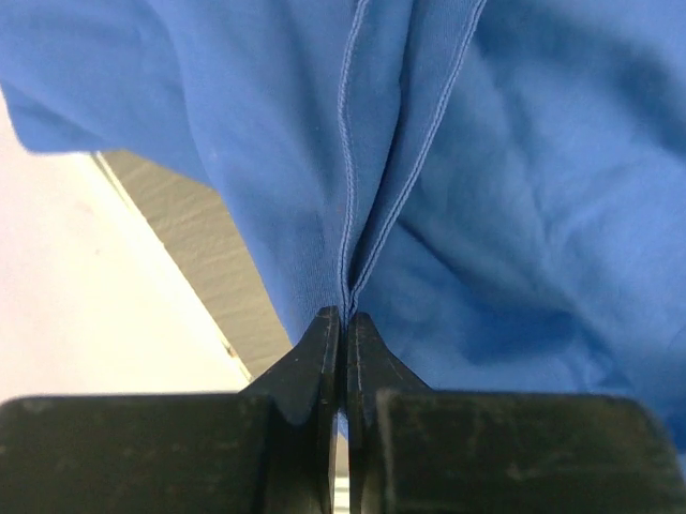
How far back is pixel (285, 162) relative to pixel (94, 406), as seen by the camera? In inches, please. No need to be exact.
6 inches.
How far back from the lens is pixel (105, 141)?
Options: 22 inches | 12 inches | 39 inches | 7 inches
12 inches
I'm trying to tell which is farther from the camera, pixel (15, 381) or pixel (65, 23).
Options: pixel (65, 23) | pixel (15, 381)
pixel (15, 381)
Compute the depth of pixel (132, 112) in camera coordinates.
Options: 23 inches | 11 inches
11 inches
What is the depth value of pixel (155, 46)?
Options: 10 inches | 4 inches | 7 inches
10 inches
Roughly how far is pixel (155, 46) from pixel (65, 23) in the actual scene?
Options: 2 inches | 1 inch
2 inches
